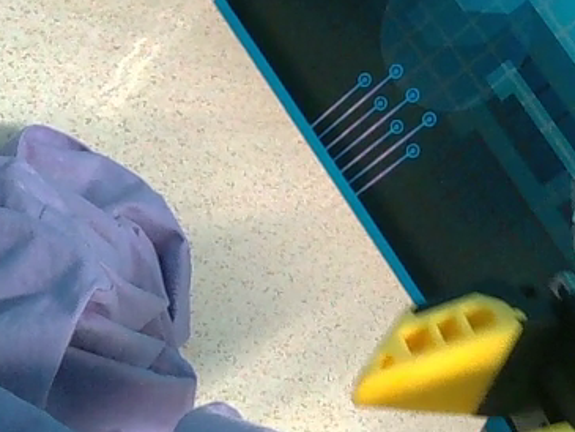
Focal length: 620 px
(1) Okay, the spot at (62, 413) versus the spot at (307, 82): which one's closer to the camera?
Solution: the spot at (62, 413)
(2) Give me the depth of the spot at (161, 62).
Solution: 63.7 centimeters
(3) how far is it the spot at (394, 145) to the spot at (263, 388)
Solution: 41.5 centimeters
